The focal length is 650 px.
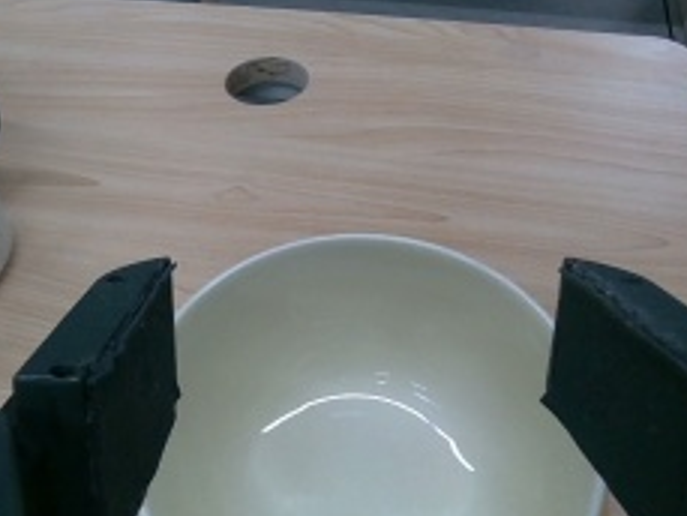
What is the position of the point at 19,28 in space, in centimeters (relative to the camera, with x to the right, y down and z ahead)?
(-22.1, -15.7, 43.1)

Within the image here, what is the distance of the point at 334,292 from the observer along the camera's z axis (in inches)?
8.45

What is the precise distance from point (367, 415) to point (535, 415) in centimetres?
5.9

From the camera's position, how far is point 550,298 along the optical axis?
0.916 ft

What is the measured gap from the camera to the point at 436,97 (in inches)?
14.65

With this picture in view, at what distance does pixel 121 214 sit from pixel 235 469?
15.7 cm

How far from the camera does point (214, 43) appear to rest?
16.30 inches

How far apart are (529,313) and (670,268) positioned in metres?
0.13

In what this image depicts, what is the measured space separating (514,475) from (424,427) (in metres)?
0.04

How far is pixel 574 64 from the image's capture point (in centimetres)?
39.3

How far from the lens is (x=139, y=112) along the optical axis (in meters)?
0.37

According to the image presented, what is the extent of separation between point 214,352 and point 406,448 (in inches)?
2.86

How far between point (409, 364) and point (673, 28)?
156.6 cm

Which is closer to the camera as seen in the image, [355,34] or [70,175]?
[70,175]

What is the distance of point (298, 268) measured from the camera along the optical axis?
0.21 metres

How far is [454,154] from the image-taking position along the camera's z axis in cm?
33.9

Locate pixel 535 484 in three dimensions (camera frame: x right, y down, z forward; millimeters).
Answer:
(53, 63, 184)

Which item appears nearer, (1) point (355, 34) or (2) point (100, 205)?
(2) point (100, 205)

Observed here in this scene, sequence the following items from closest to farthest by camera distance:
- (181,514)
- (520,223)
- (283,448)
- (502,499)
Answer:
(181,514) < (502,499) < (283,448) < (520,223)

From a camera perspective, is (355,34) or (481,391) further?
(355,34)

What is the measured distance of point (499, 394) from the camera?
0.20 m

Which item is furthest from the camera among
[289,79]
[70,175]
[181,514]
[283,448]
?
[289,79]

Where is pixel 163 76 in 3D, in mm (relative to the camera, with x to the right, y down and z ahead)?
(-110, -110, 389)
